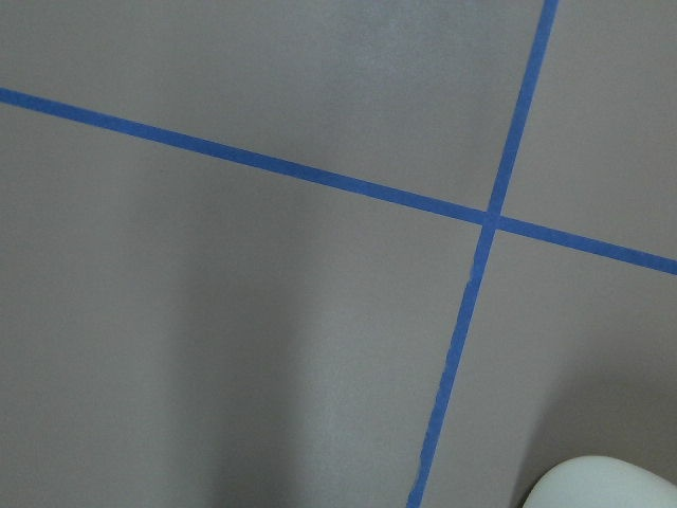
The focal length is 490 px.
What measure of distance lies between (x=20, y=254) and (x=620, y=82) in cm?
44.4

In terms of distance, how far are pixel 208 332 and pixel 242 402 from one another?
0.057 m

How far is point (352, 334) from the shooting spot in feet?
1.160

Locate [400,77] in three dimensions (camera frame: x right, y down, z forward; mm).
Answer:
(43, -123, 344)

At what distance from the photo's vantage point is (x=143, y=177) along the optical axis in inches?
13.72

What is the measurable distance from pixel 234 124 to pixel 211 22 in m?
0.072

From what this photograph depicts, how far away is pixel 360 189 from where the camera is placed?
34.8cm

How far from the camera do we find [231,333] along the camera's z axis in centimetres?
35.4

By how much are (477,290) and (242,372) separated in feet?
0.589

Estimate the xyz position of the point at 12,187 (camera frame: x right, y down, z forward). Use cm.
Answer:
(-23.5, -4.6, 34.9)

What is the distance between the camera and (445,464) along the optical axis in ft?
1.175

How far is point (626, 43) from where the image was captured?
0.341 metres

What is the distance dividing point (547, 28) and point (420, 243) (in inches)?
6.87

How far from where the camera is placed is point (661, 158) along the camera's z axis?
1.133ft

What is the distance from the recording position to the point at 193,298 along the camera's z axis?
353mm

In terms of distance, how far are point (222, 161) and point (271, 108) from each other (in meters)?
0.051

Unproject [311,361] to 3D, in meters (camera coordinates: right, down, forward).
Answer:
(-0.021, 0.079, 0.355)

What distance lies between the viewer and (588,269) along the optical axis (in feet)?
1.148
